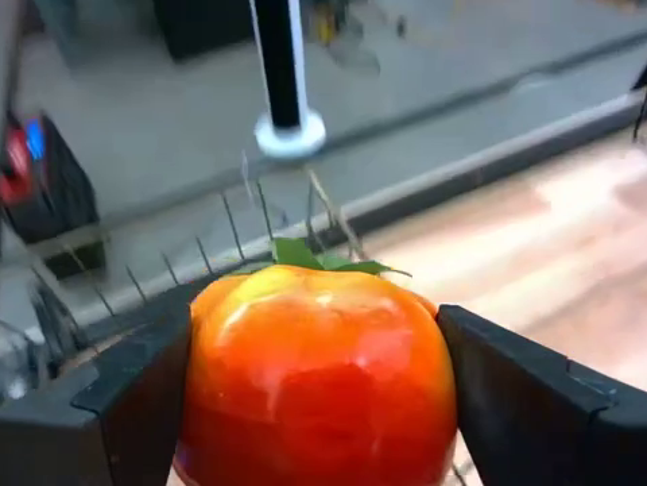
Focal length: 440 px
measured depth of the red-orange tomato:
8.5cm
